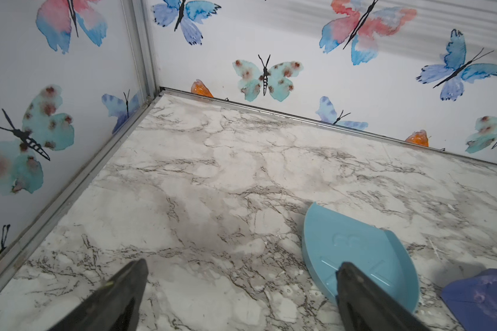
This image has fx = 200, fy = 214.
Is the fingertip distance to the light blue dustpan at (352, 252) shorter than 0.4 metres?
Yes.
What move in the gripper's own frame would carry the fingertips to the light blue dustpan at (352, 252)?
0.152 metres right, 0.139 metres down, 0.121 metres forward.
